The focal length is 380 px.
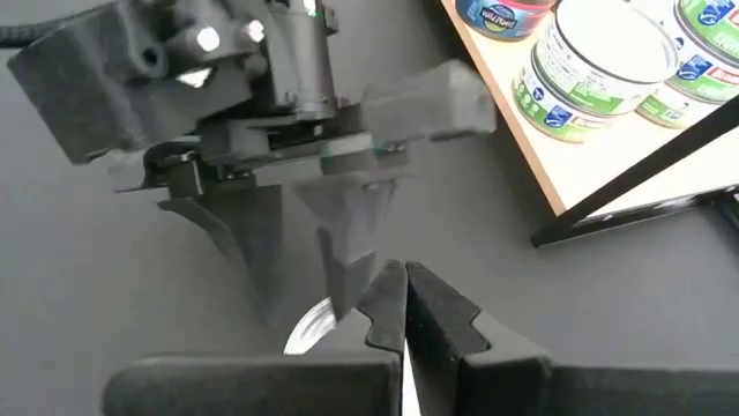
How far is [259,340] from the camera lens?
0.747 feet

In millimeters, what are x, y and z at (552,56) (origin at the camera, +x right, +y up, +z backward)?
(121, 104, -249)

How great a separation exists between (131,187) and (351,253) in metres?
0.113

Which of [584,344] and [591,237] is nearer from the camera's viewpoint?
[584,344]

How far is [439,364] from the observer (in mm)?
69

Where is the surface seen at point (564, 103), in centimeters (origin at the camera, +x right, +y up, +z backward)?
(13.1, 7.3, -25.5)

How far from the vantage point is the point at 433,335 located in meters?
0.072

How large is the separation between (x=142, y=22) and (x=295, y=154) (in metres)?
0.067

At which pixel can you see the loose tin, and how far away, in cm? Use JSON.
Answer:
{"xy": [308, 329], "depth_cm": 21.0}

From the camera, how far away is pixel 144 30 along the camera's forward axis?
0.095 metres

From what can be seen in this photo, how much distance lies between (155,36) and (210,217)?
9.2 cm

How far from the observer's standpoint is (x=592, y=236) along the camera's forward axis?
0.309 metres

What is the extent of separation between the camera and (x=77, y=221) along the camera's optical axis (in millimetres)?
238

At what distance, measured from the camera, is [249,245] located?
19.0 centimetres

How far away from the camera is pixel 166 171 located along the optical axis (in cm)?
17.4

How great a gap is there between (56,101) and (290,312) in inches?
6.63

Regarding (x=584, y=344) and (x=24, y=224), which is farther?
(x=584, y=344)
